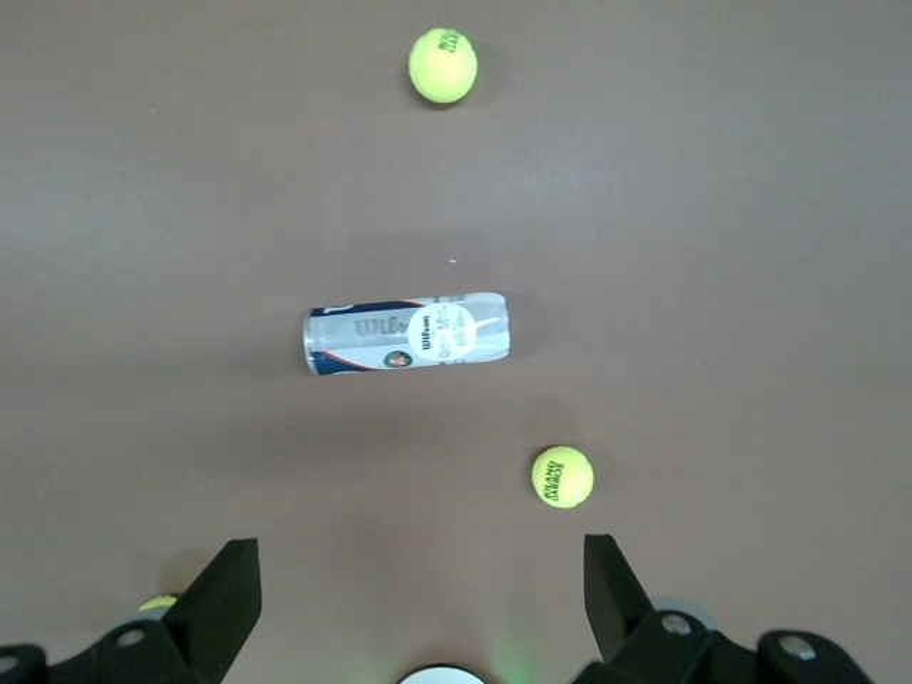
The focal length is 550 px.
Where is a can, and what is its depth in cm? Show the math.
Position in the image: (458, 328)
Endpoints: (303, 343), (507, 324)
Span in the image = √((507 - 303)² + (343 - 324)²) = 205 px
Real span ≈ 21.2 cm
Distance from the camera = focal length × real span / span in the image = 550 × 21.2 / 205 = 56.9 cm
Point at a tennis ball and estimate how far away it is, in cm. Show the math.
Position in the image: (442, 60)
Endpoints: (409, 66), (476, 66)
Span in the image = 476 - 409 = 67 px
Real span ≈ 6.7 cm
Distance from the camera = focal length × real span / span in the image = 550 × 6.7 / 67 = 55.0 cm
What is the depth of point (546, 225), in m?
0.618
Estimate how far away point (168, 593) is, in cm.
69.5
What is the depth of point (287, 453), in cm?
66.3
